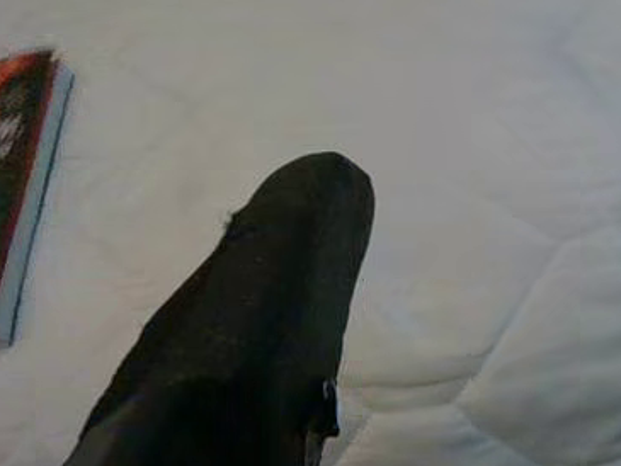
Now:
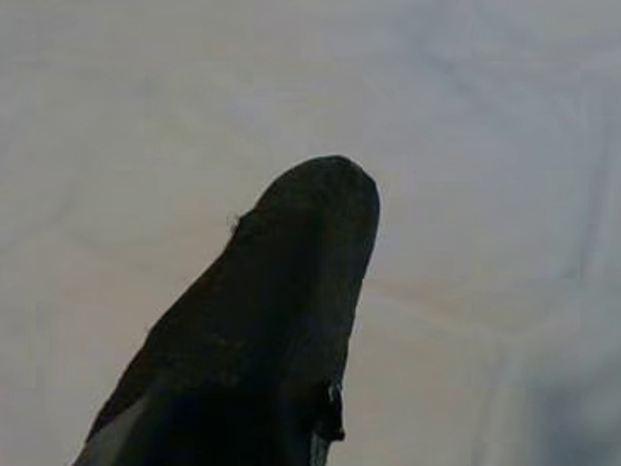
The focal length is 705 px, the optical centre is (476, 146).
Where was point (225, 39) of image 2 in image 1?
[408, 8]
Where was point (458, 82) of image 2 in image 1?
[574, 71]
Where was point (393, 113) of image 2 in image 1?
[519, 80]
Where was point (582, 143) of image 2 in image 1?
out of view
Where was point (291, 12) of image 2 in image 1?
[462, 1]
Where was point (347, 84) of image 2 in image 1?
[490, 54]
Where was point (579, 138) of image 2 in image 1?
out of view
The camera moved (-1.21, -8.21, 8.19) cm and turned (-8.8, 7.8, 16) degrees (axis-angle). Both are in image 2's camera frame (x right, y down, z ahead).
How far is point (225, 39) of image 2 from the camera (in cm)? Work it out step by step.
In image 1: (408, 8)
Lens distortion: small
Corrected for the turn = (408, 8) rotated by (8.8, -7.8, -16) degrees = (251, -73)
Parallax in y = -73 - 39 = -112 px
Pixels from centre = -73 - 146 = -219 px
Depth = (focal length * move down - pixels from centre * move ahead) / parallax = (705 * (-8.21) - (-219) * 8.19) / (-112) = (-5788.05 - (-1793.61)) / (-112) = -3994.44 / (-112) = 35.7 cm
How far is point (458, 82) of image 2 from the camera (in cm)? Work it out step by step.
In image 1: (574, 71)
Lens distortion: small
Corrected for the turn = (574, 71) rotated by (8.8, -7.8, -16) degrees = (440, -50)
Parallax in y = -50 - 82 = -132 px
Pixels from centre = -50 - 146 = -196 px
Depth = (focal length * move down - pixels from centre * move ahead) / parallax = (705 * (-8.21) - (-196) * 8.19) / (-132) = (-5788.05 - (-1605.24)) / (-132) = -4182.81 / (-132) = 31.7 cm
